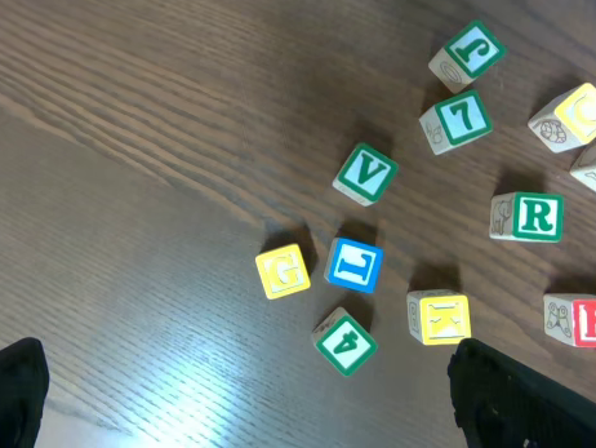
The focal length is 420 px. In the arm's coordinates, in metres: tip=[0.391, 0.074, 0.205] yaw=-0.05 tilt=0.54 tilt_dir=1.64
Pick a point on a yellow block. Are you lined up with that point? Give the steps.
Yellow block: at (280, 262)
Where the gripper would land: (261, 288)
Offset right in the picture ≈ 0.013 m
Offset up in the picture ≈ 0.017 m
Picture right, in the arm's axes = (cos(yaw), sin(yaw)) = (cos(-0.05), sin(-0.05)) = (0.999, -0.050)
Picture up, in the arm's axes = (-sin(yaw), cos(yaw)) = (0.050, 0.999)
Move = offset right × picture right + offset up × picture up = 0.013 × (0.999, -0.050) + 0.017 × (0.050, 0.999) = (0.014, 0.016) m
New position = tip + move = (0.391, 0.074) + (0.014, 0.016) = (0.405, 0.090) m
Length of the move = √(0.014² + 0.016²) = 0.021 m
Lined up (within 0.02 m)? 0.021 ≥ 0.02, so no
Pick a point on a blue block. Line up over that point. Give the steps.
Blue block: at (354, 262)
Where the gripper would land: (261, 288)
Offset right in the picture ≈ 0.060 m
Offset up in the picture ≈ 0.018 m
Picture right, in the arm's axes = (cos(yaw), sin(yaw)) = (cos(-0.05), sin(-0.05)) = (0.999, -0.050)
Picture up, in the arm's axes = (-sin(yaw), cos(yaw)) = (0.050, 0.999)
Move = offset right × picture right + offset up × picture up = 0.060 × (0.999, -0.050) + 0.018 × (0.050, 0.999) = (0.061, 0.015) m
New position = tip + move = (0.391, 0.074) + (0.061, 0.015) = (0.452, 0.089) m
Length of the move = √(0.061² + 0.015²) = 0.063 m
Lined up before the move (within 0.02 m)? 0.063 ≥ 0.02, so no
